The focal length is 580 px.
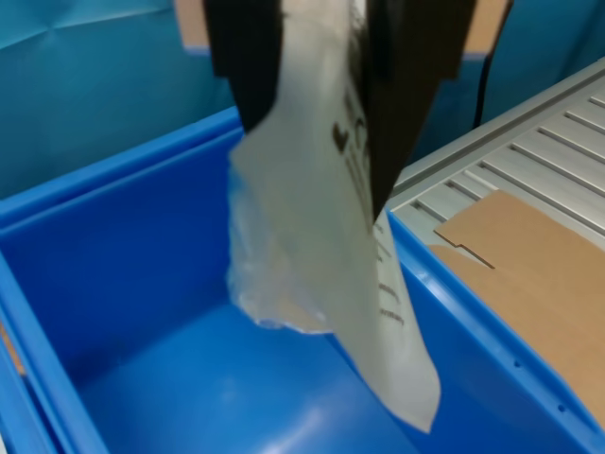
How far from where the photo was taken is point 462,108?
71.2 cm

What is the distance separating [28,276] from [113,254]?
0.040 m

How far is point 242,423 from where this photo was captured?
0.319 metres

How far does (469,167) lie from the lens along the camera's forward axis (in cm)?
51.3

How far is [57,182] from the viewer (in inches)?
10.08

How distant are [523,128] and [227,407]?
1.272 ft

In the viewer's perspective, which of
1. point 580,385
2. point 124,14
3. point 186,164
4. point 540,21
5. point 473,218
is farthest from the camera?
point 540,21

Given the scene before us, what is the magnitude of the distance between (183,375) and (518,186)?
0.316m

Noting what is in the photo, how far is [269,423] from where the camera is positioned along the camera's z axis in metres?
0.319

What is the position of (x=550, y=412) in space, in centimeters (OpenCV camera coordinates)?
(8.7, 6.6, 20.8)

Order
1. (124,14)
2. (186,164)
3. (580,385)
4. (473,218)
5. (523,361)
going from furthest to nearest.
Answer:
(473,218), (124,14), (580,385), (186,164), (523,361)

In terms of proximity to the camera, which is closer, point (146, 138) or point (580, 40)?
point (146, 138)

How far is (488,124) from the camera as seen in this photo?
557mm

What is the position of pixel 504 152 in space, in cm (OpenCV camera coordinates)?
(17.8, -6.5, 52.6)

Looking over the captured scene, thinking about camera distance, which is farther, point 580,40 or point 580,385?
point 580,40

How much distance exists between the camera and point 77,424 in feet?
0.631

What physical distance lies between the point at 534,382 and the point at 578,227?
0.275 metres

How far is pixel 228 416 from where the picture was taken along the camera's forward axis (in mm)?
321

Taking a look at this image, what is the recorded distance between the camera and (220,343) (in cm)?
35.1

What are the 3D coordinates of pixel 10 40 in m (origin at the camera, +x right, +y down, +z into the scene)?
(-0.188, -0.119, 0.378)

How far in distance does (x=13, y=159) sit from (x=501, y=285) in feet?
1.181

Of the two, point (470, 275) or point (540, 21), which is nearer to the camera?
point (470, 275)

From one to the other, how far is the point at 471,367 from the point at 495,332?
2.0 centimetres
